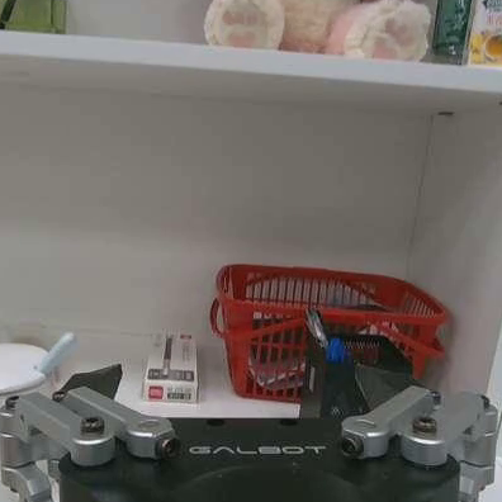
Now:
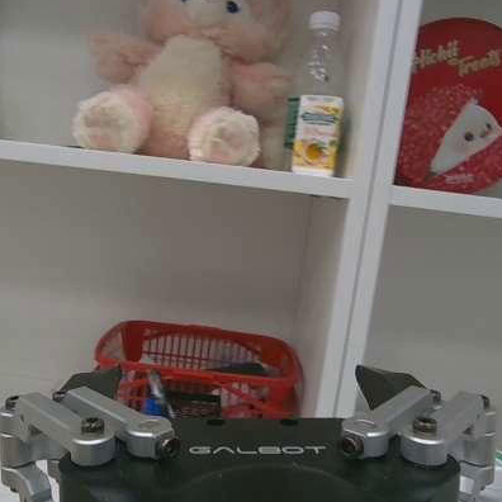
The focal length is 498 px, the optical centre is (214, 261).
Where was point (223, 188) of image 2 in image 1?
[332, 111]
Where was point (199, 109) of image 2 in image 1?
[338, 7]
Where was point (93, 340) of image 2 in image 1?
[187, 289]
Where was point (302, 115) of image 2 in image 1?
[483, 2]
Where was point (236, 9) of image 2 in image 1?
out of view
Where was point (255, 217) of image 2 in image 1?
[368, 143]
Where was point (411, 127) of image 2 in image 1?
out of view
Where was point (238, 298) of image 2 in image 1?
[348, 235]
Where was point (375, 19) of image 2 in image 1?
out of view
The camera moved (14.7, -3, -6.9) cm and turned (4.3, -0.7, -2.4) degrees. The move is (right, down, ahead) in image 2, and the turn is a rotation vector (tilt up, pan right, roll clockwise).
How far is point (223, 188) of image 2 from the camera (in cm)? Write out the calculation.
Match in image 1: (332, 111)
Lens distortion: small
Without the rotation = (332, 111) rotated by (-4.3, 0.7, 2.4) degrees = (341, 156)
Disparity in x = 341 - 223 = 118 px
Pixels from centre = 341 - 214 = 127 px
Depth = (focal length × move right - pixels from centre × move ahead) / disparity = (498 × 14.7 - 127 × (-6.9)) / 118 = (7320.6 - (-876.3)) / 118 = 8196.9 / 118 = 69.5 cm
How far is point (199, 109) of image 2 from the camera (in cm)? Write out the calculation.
Match in image 1: (338, 7)
Lens distortion: small
Without the rotation = (338, 7) rotated by (-4.3, 0.7, 2.4) degrees = (350, 57)
Disparity in x = 350 - 199 = 151 px
Pixels from centre = 350 - 214 = 136 px
Depth = (focal length × move right - pixels from centre × move ahead) / disparity = (498 × 14.7 - 136 × (-6.9)) / 151 = (7320.6 - (-938.4)) / 151 = 8259 / 151 = 54.7 cm
